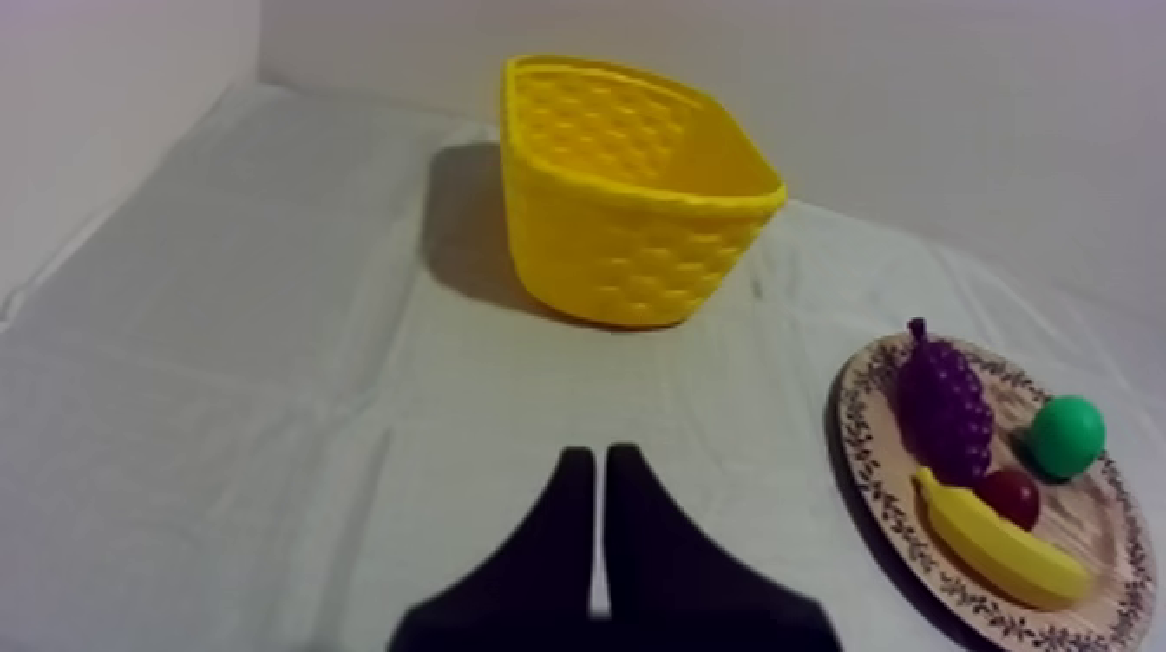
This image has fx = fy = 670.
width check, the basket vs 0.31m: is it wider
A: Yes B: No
B: No
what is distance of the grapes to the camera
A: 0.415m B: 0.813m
A: 0.415m
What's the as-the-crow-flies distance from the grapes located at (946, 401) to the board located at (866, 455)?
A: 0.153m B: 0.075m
B: 0.075m
